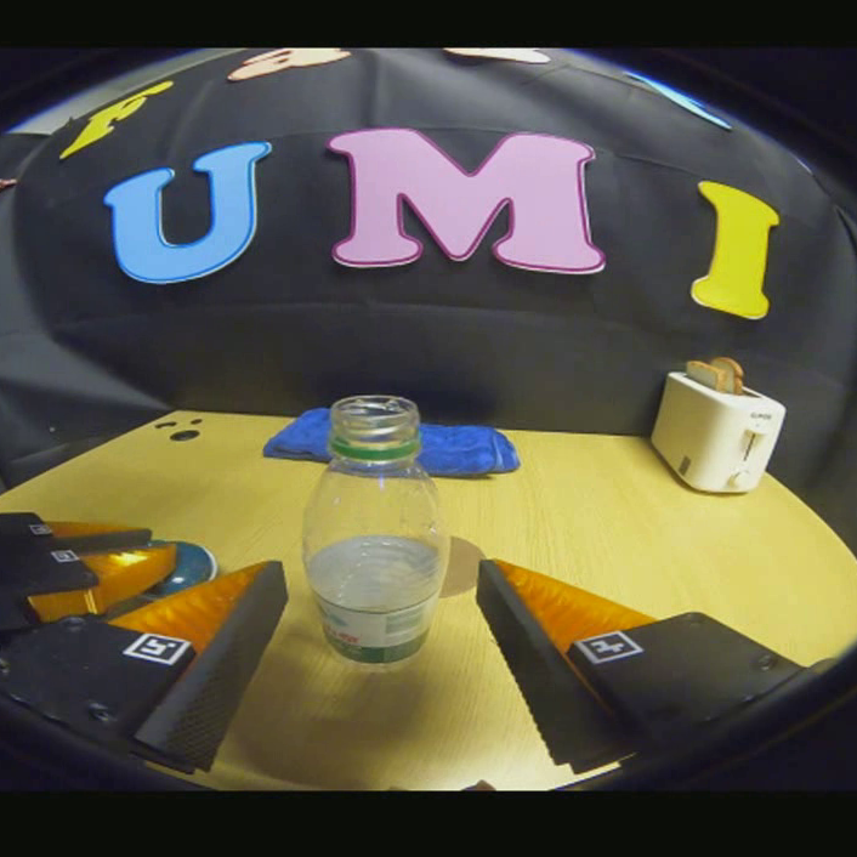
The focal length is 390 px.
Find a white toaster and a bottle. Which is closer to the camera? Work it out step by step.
White toaster: pixel (713, 442), depth: about 38.8 cm
Bottle: pixel (378, 549), depth: about 15.3 cm
Comparison: 15.3 < 38.8
Closer to the camera: bottle
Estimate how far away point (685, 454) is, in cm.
45.1
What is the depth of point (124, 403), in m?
0.670
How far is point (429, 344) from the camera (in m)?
0.604
